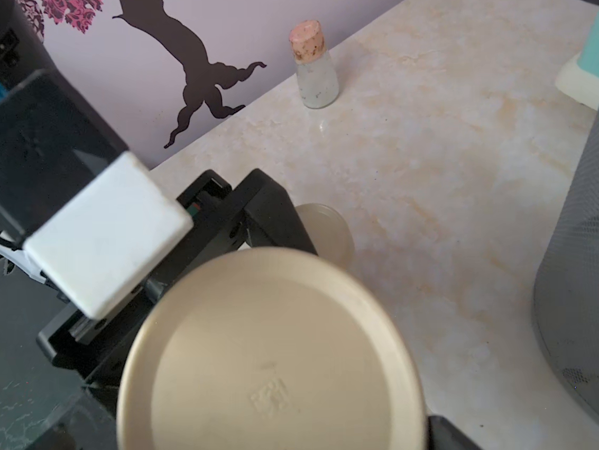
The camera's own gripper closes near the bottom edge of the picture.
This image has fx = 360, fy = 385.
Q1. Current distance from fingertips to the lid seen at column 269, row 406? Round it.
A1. Around 0.01 m to the lid seen at column 269, row 406.

